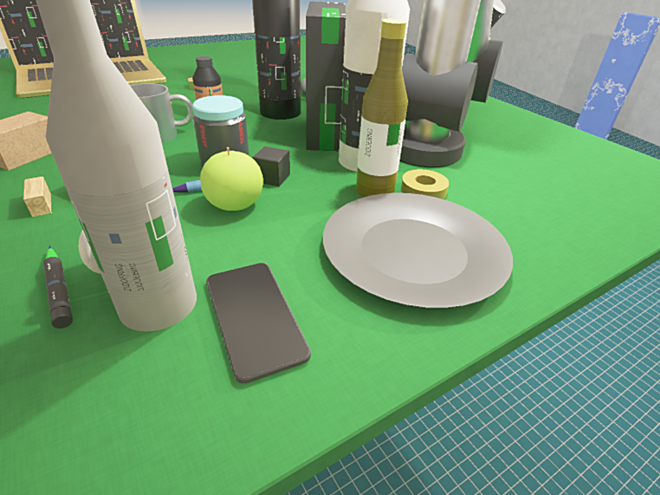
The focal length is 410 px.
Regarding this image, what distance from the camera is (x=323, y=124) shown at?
70.5 centimetres

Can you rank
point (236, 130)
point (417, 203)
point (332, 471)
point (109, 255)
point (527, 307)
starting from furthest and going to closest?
point (332, 471) > point (236, 130) > point (417, 203) > point (527, 307) > point (109, 255)

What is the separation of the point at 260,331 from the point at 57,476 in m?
0.179

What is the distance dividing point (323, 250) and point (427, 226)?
0.149 meters

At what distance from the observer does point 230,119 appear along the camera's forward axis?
1.982 ft

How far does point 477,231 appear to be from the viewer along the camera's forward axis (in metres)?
0.528

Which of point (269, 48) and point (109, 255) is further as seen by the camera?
point (269, 48)

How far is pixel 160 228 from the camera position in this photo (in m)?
0.343

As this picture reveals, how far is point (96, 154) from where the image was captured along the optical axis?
0.285 meters

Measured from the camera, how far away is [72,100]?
274 millimetres

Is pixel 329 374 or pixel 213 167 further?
pixel 213 167

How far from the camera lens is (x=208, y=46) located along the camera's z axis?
134.7cm

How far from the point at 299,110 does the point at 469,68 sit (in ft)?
1.208

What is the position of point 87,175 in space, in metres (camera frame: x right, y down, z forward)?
(-0.173, -0.051, 0.293)

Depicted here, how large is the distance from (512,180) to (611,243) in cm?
18.4

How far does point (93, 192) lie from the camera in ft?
0.989

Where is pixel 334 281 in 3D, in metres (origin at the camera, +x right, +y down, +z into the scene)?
(0.005, 0.038, 0.460)
